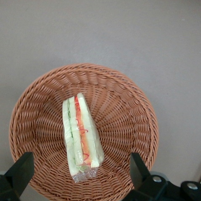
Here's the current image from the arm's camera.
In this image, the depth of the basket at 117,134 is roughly 36 cm.
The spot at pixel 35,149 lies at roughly 35 cm from the camera.
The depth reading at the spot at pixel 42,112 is 35 cm.
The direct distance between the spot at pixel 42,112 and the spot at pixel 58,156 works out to 11 cm.
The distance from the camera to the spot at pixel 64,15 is 35 cm.
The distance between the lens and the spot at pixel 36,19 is 34 cm.
